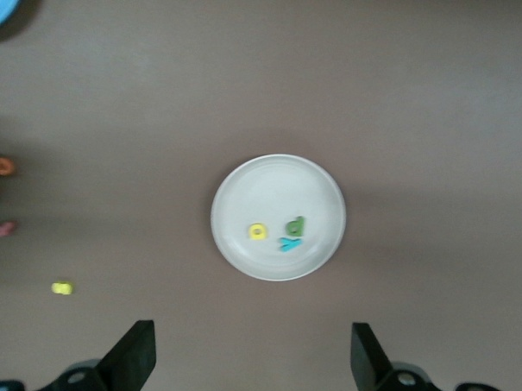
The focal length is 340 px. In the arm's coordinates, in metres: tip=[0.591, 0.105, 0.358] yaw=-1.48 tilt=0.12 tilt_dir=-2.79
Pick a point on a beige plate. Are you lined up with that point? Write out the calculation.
Beige plate: pixel (276, 186)
Going straight down, the gripper lands at: (261, 194)
Gap right in the image ≈ 0.022 m
Gap up in the image ≈ 0.012 m
Image right, in the arm's axes = (cos(yaw), sin(yaw)) = (cos(-1.48), sin(-1.48)) = (0.091, -0.996)
Image up, in the arm's axes = (-sin(yaw), cos(yaw)) = (0.996, 0.091)
Move = gap right * image right + gap up * image up = 0.022 * (0.091, -0.996) + 0.012 * (0.996, 0.091) = (0.014, -0.021) m
Goal = tip + move = (0.591, 0.105) + (0.014, -0.021) = (0.605, 0.084) m
Length of the move = sqrt(0.014^2 + (-0.021)^2) = 0.025 m
Lined up (within 0.02 m)? 0.025 >= 0.02, so no
